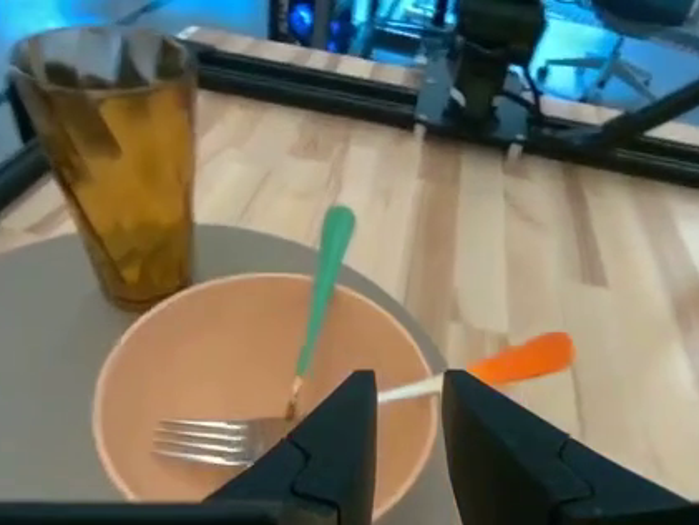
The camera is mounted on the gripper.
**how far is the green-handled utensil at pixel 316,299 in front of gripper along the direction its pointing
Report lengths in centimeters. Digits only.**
17.5

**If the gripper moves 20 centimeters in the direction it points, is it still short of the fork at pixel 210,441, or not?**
no

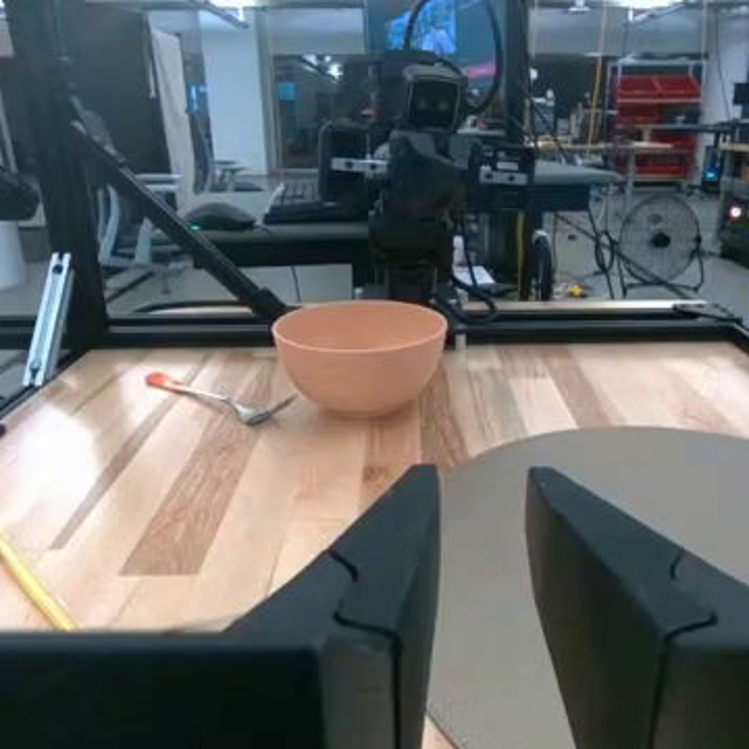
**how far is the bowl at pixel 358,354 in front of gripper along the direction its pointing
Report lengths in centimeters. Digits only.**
39.9

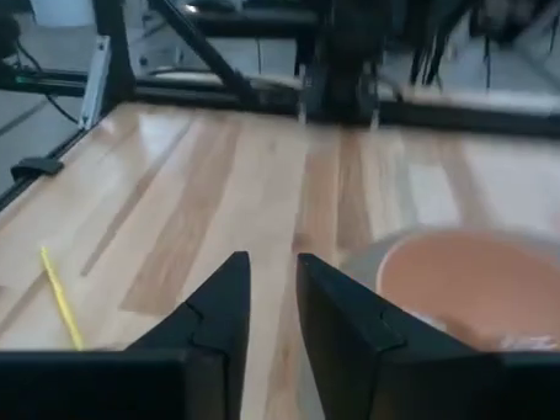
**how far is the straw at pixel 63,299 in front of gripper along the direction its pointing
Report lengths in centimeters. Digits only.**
19.0

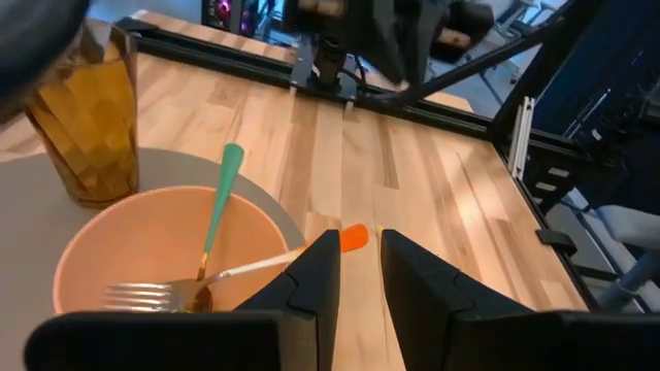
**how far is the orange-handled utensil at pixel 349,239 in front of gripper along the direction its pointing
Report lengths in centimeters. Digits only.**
12.7

